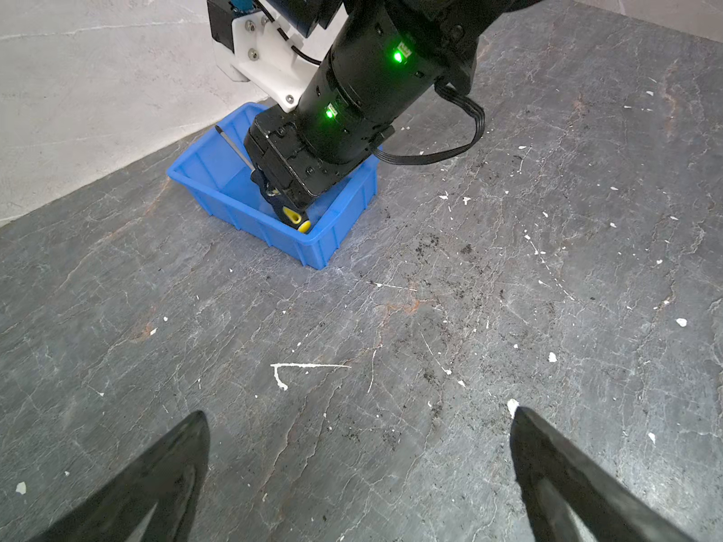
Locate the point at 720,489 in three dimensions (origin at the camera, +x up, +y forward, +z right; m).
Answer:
(-0.131, 0.200, 0.231)

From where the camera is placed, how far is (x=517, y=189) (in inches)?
13.57

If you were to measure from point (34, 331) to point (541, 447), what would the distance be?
0.448 m

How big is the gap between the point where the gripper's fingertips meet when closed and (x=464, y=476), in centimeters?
16.5

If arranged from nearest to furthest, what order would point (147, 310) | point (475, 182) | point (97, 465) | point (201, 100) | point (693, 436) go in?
point (693, 436)
point (97, 465)
point (147, 310)
point (475, 182)
point (201, 100)

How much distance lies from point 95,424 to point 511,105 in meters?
0.580

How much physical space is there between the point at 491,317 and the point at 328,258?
0.165 metres

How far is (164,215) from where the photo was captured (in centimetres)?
38.2

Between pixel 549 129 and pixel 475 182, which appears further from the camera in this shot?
pixel 549 129

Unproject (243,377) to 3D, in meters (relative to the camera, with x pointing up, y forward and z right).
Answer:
(-0.086, 0.266, -0.102)

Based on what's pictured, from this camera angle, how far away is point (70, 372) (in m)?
0.285

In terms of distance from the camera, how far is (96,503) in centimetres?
6.2

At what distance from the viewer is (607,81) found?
430 millimetres

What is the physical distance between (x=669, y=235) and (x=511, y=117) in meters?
0.221

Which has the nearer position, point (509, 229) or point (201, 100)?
point (509, 229)

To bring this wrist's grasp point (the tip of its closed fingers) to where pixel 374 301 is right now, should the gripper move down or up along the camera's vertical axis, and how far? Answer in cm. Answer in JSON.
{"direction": "up", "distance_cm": 2.1}

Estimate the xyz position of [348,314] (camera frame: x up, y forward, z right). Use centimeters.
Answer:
(-3.7, 28.7, -1.2)

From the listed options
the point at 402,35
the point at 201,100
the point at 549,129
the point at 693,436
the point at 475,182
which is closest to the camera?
the point at 402,35

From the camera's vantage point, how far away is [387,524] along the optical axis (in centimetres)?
20.7

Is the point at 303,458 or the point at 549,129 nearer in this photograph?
the point at 303,458

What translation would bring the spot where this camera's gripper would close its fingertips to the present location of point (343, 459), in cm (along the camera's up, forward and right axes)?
(-8.2, 13.2, -1.2)

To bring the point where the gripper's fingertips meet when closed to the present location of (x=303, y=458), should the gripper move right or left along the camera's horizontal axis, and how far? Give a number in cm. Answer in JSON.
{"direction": "left", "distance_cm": 4.2}

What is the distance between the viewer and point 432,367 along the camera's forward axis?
255 millimetres

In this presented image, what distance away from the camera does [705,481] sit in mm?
202

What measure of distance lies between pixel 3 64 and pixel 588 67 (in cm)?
75.8

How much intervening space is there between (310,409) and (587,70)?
0.580m

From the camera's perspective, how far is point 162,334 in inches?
11.63
